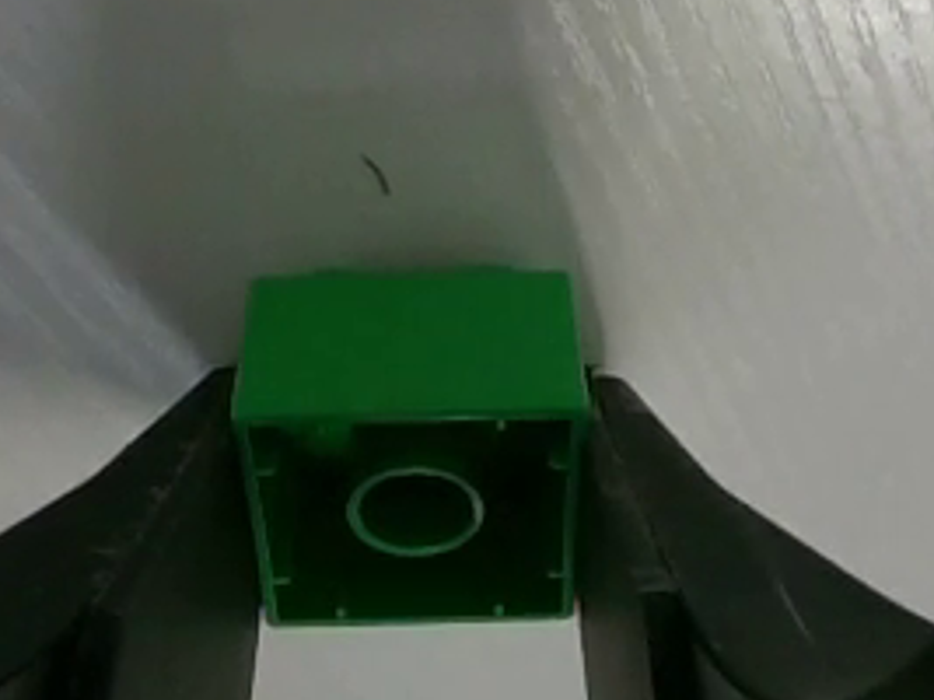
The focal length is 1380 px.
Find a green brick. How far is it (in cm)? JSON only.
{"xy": [411, 400], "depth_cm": 12.5}
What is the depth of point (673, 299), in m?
0.144
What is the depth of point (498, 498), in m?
0.138
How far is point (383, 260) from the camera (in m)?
0.139
